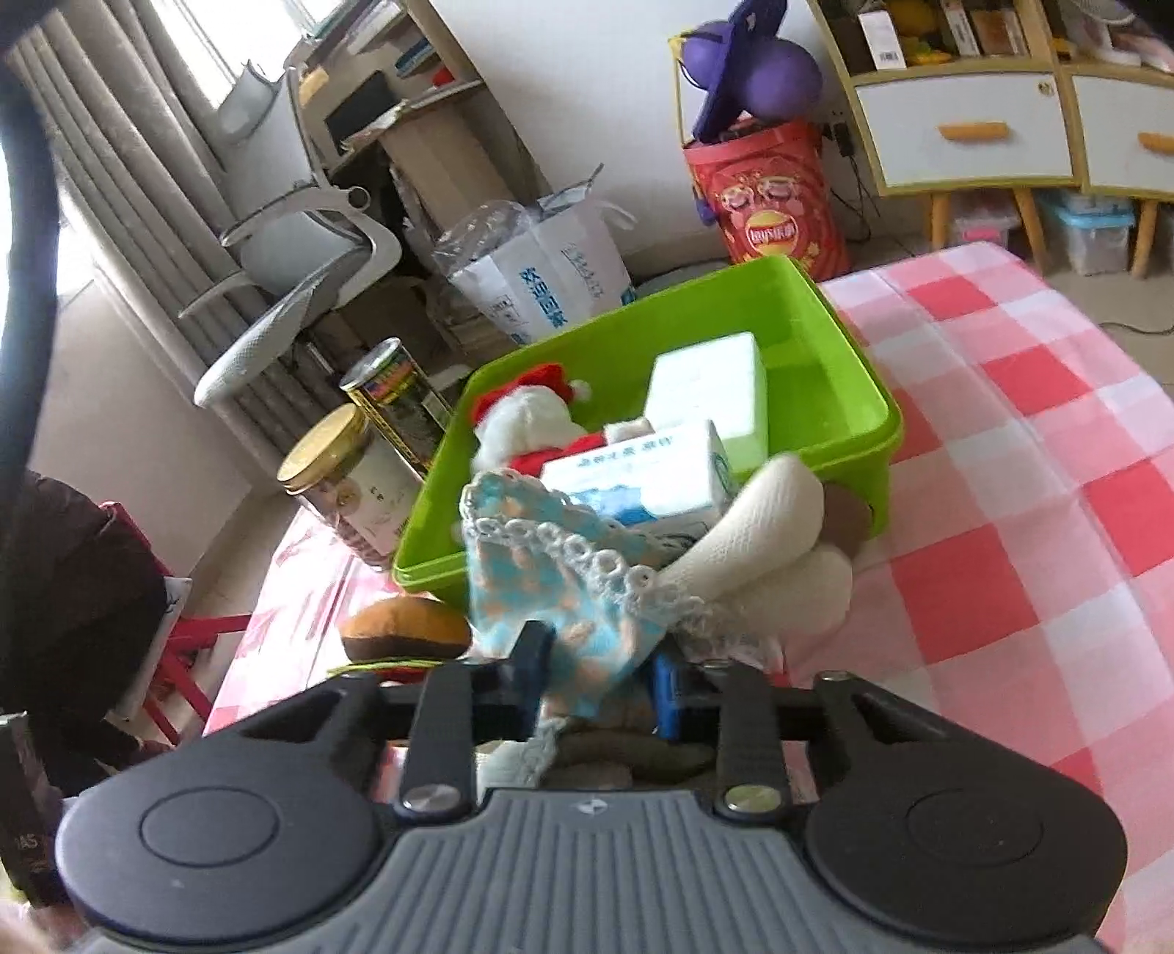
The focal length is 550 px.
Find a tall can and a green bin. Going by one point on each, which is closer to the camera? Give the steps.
Tall can: at (389, 385), depth ~ 34.8 cm
Green bin: at (829, 409), depth ~ 29.2 cm
Comparison: 29.2 < 34.8
Answer: green bin
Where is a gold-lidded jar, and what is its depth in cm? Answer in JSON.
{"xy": [348, 475], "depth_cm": 36.2}
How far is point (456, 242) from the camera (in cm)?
107.0
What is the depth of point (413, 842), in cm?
4.7
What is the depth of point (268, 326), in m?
0.903
